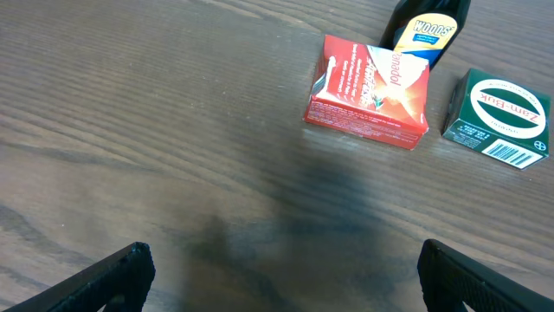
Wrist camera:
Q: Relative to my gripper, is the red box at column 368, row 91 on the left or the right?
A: right
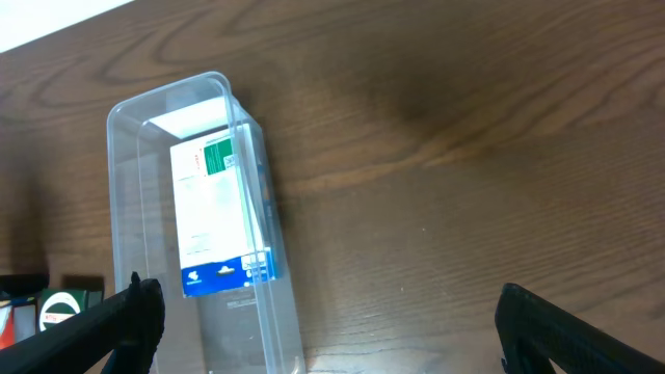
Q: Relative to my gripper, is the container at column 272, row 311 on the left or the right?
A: left
